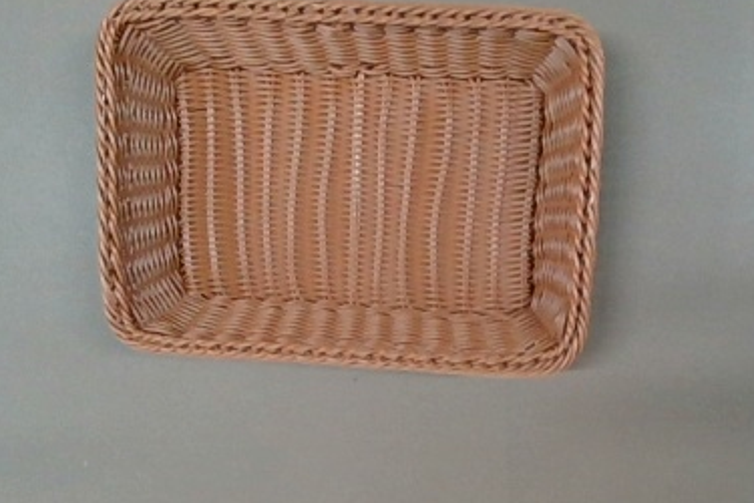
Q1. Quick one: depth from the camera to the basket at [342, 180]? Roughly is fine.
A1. approx. 59 cm

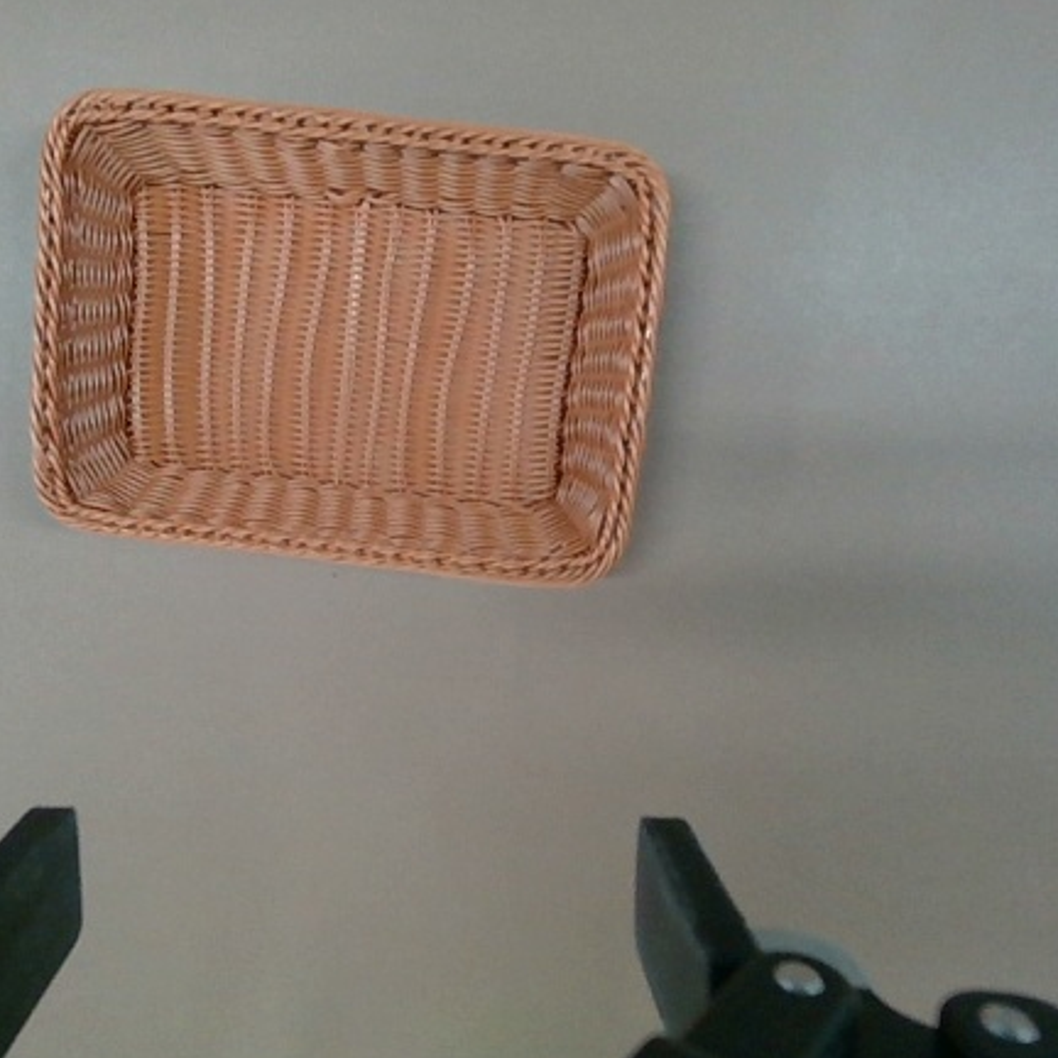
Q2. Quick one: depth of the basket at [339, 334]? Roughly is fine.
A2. approx. 58 cm

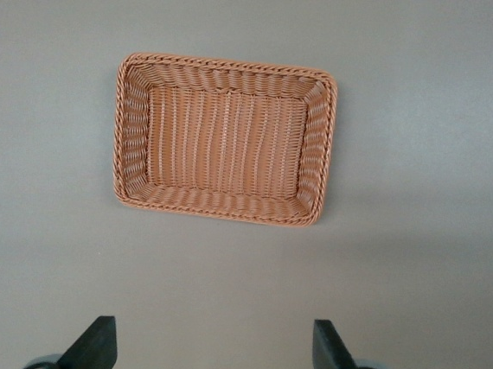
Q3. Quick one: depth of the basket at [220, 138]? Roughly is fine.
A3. approx. 58 cm

